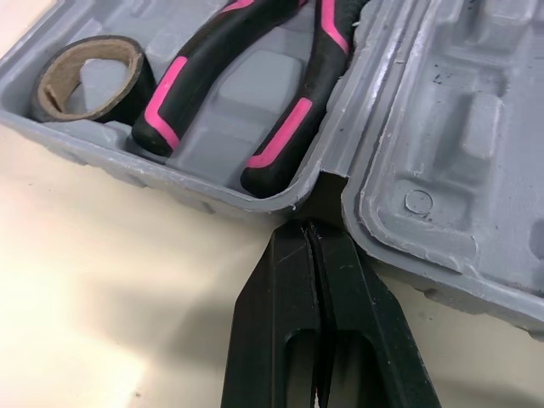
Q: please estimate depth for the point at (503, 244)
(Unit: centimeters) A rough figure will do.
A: It's roughly 9 centimeters from the lens.
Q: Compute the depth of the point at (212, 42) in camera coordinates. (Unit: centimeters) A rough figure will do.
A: Roughly 12 centimeters.
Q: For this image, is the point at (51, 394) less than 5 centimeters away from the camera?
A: no
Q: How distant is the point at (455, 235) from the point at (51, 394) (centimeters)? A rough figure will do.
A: Estimated: 12 centimeters.
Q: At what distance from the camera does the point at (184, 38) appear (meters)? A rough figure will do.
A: 0.12 meters or so.
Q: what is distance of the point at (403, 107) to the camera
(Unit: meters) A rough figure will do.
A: The depth is 0.09 meters.
